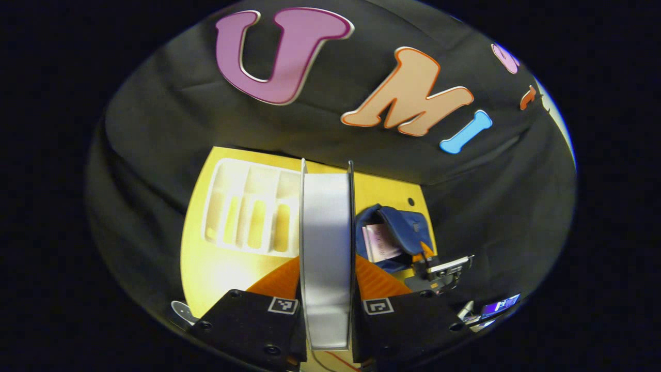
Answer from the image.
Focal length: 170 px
[INFO] depth of the surface at (449, 109): 32.3 centimetres
[INFO] depth excess of the surface at (205, 156) over the surface at (294, 291): 44.9 centimetres
[INFO] depth of the surface at (248, 105): 33.9 centimetres
